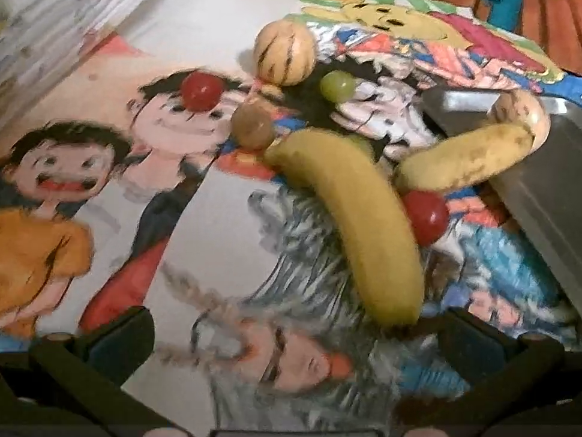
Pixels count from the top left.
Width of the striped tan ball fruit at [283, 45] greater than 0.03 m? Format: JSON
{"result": true}
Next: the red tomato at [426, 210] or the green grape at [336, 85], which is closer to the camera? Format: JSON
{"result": "red tomato"}
